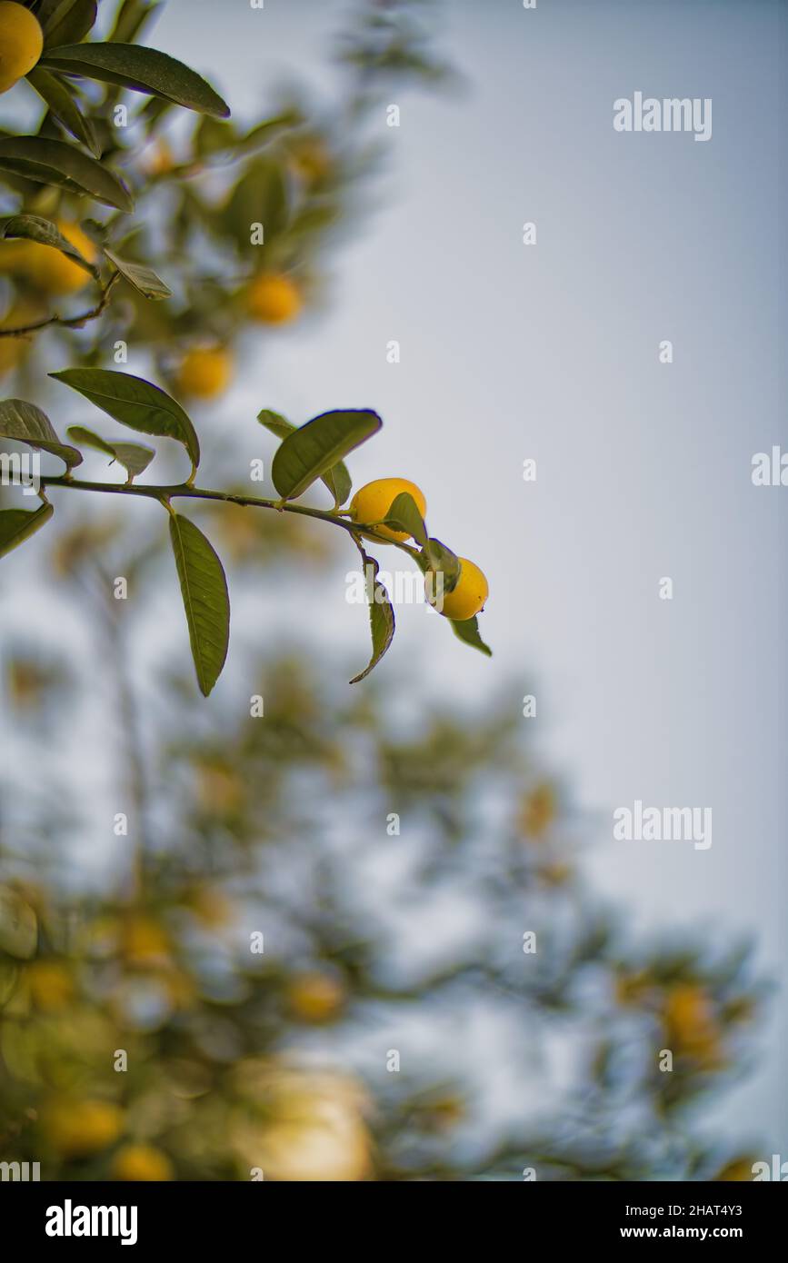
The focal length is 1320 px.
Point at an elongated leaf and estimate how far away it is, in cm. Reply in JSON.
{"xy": [203, 599], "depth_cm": 52.7}
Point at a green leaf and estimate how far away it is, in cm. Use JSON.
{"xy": [139, 74], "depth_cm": 51.5}
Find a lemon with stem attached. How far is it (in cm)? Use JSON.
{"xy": [382, 502], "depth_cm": 53.8}
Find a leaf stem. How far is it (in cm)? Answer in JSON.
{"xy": [226, 498], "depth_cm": 49.9}
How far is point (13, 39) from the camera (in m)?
0.491
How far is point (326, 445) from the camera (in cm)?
49.9
